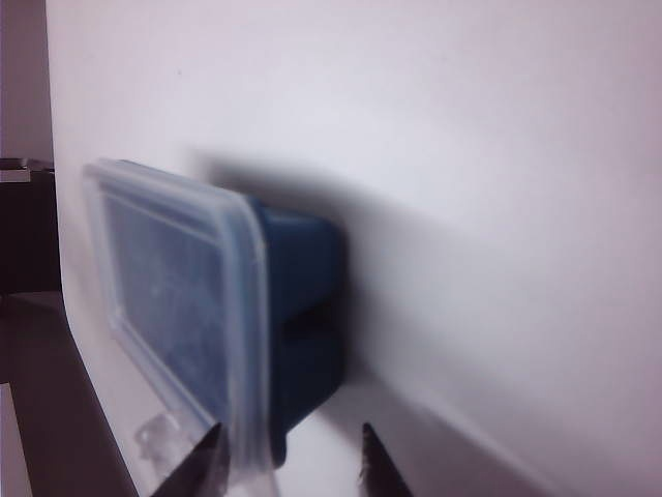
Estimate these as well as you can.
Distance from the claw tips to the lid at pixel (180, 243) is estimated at 5.6 centimetres.
